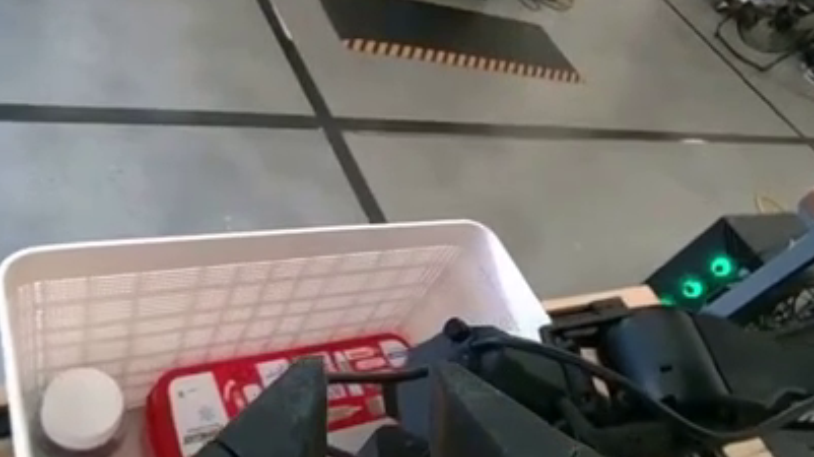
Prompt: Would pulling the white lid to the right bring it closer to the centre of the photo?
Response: yes

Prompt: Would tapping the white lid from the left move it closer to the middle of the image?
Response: yes

